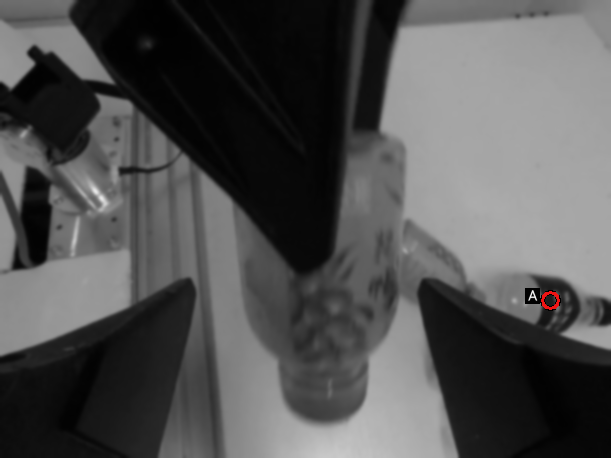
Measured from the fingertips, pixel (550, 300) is 321 millimetres away.
